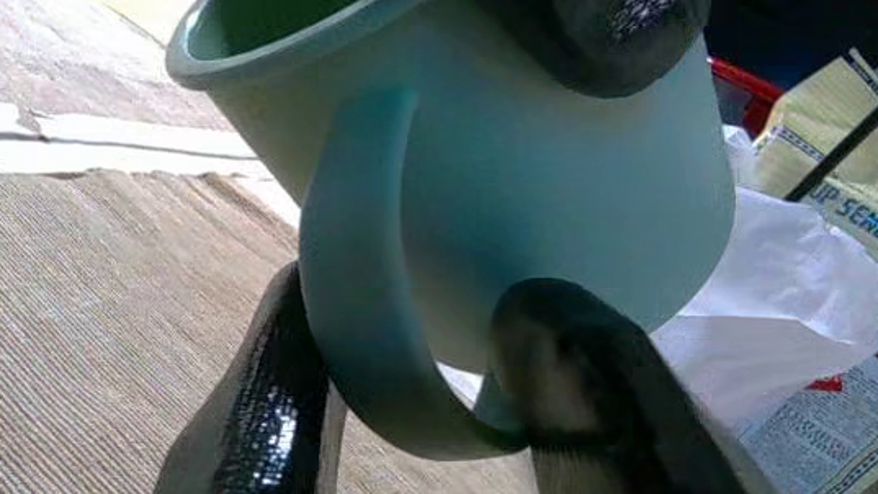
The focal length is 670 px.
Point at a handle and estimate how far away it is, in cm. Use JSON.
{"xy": [365, 326], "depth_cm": 7.2}
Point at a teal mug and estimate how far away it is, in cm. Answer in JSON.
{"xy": [510, 195], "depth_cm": 9.3}
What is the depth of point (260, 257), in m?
0.261
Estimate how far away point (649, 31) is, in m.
0.077
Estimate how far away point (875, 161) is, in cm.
33.2
